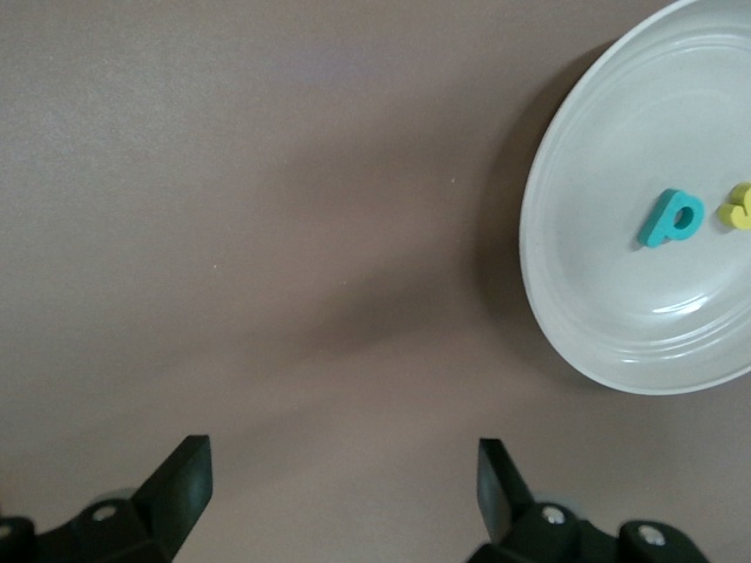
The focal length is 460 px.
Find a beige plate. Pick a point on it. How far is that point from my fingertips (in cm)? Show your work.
Where the fingertips would meet: pixel (348, 448), depth ≈ 16.4 cm
Beige plate: pixel (633, 317), depth ≈ 25.4 cm
Forward = object depth - fingertip depth = 25.4 - 16.4 = 9.0 cm
Right of the fingertips ≈ 15.4 cm
Down from the fingertips ≈ -4.1 cm
Straight-line distance = √(forward² + right² + down²) = √(9.0² + 15.4² + (-4.1)²) = 18.3 cm
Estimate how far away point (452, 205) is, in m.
0.229
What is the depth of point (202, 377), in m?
0.243
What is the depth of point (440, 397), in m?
0.263
